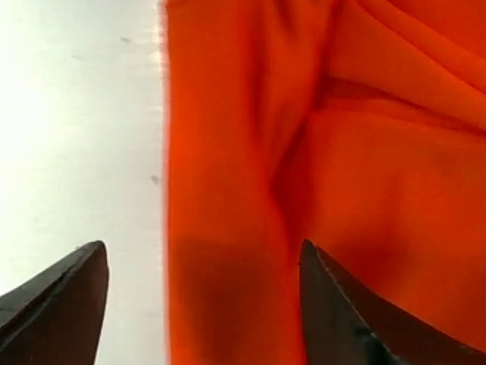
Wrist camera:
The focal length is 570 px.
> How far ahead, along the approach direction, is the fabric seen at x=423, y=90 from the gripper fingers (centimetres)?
4.0 cm.
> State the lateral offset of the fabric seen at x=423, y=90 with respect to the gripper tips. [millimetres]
60 mm right.
